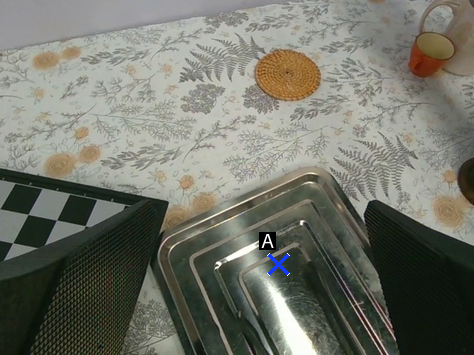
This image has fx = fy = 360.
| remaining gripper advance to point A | 4 inches |
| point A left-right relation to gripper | right |
